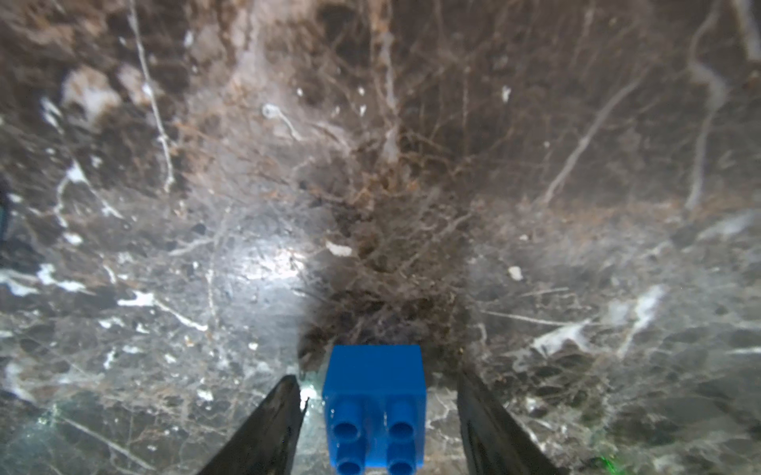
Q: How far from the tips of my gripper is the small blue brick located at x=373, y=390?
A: Estimated at 0.013 m.
